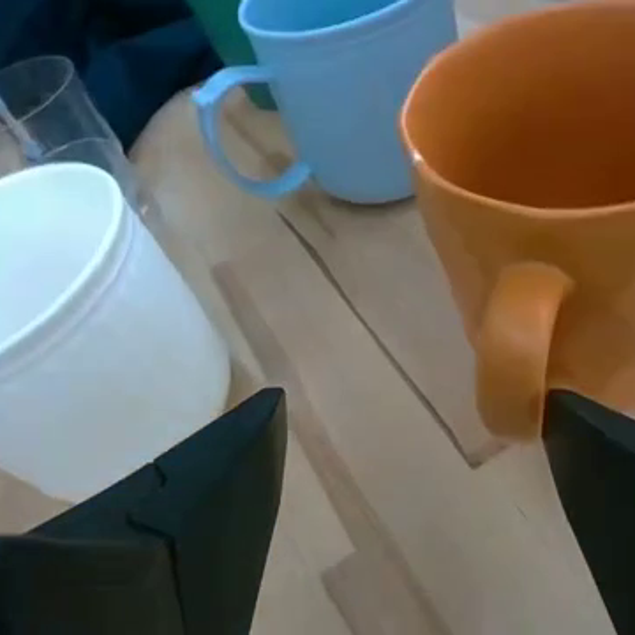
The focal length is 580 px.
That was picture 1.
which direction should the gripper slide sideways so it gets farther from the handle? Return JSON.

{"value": "left"}

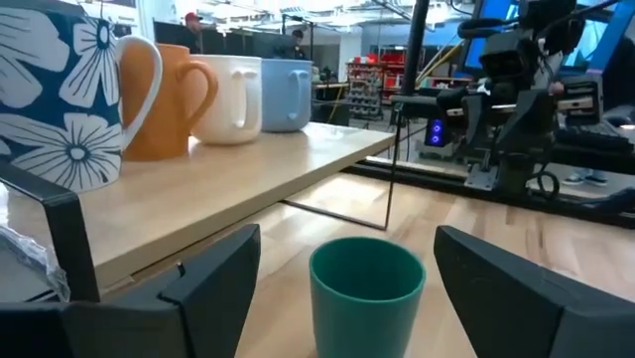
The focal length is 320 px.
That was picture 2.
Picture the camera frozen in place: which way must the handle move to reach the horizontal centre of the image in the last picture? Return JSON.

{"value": "right"}

